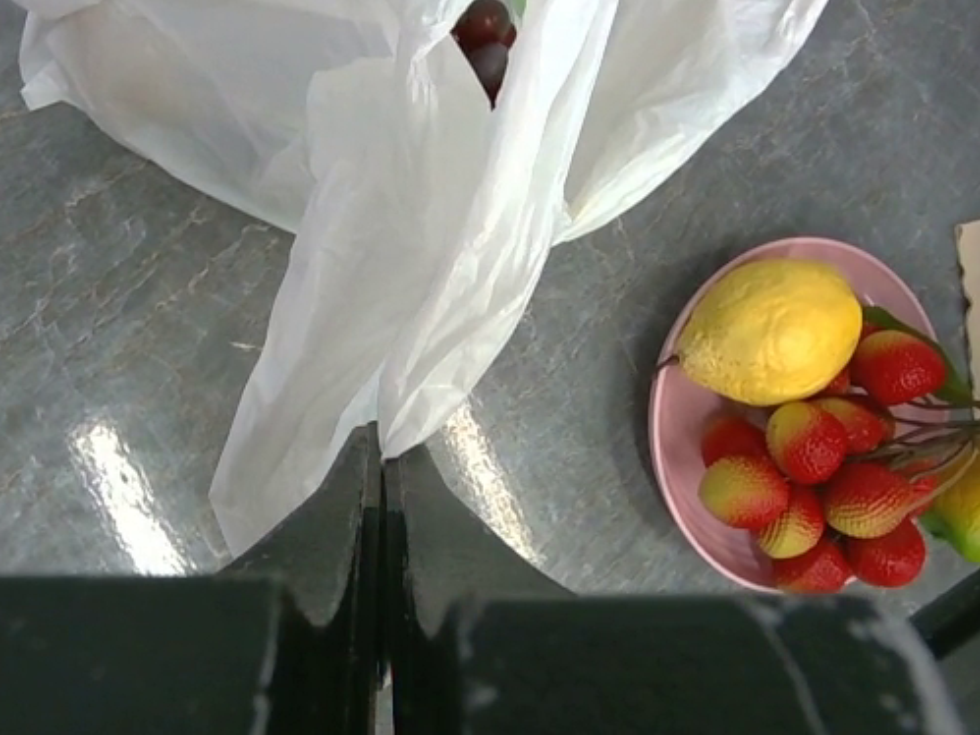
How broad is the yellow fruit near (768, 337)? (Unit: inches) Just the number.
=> 2.8
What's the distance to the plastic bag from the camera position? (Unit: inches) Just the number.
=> 12.5
